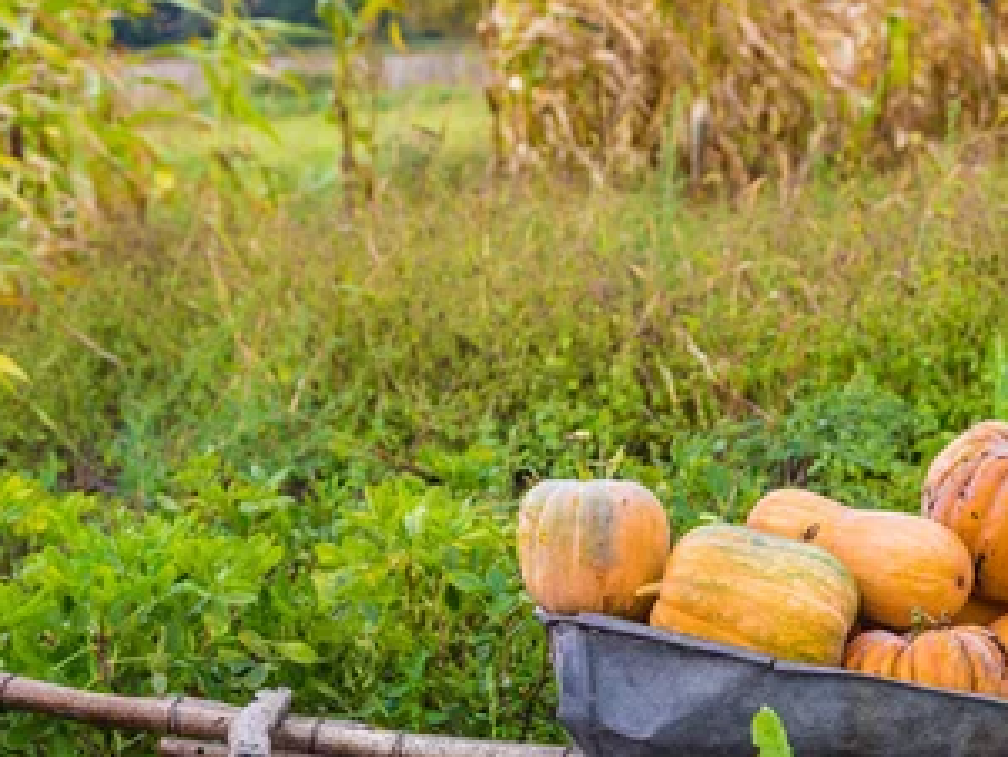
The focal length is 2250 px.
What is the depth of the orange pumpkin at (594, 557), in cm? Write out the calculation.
Edges: (516, 546), (671, 546)
Actual size: about 22.7 cm
Size in pixels = 671 - 516 = 155 px
Depth = focal length * actual size / size in pixels = 2250 * 22.7 / 155 = 329.5 cm
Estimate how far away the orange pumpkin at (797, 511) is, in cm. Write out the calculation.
Edges: (745, 524), (849, 508)
Actual size: about 16.0 cm
Size in pixels = sqrt((849 - 745)^2 + (524 - 508)^2) = 105 px
Depth = focal length * actual size / size in pixels = 2250 * 16.0 / 105 = 342.9 cm
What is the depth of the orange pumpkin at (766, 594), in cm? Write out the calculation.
Edges: (665, 569), (858, 617)
Actual size: about 28.6 cm
Size in pixels = sqrt((858 - 665)^2 + (617 - 569)^2) = 199 px
Depth = focal length * actual size / size in pixels = 2250 * 28.6 / 199 = 323.4 cm
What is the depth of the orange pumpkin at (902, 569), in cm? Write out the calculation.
Edges: (812, 539), (961, 540)
Actual size: about 21.8 cm
Size in pixels = sqrt((961 - 812)^2 + (540 - 539)^2) = 149 px
Depth = focal length * actual size / size in pixels = 2250 * 21.8 / 149 = 329.2 cm
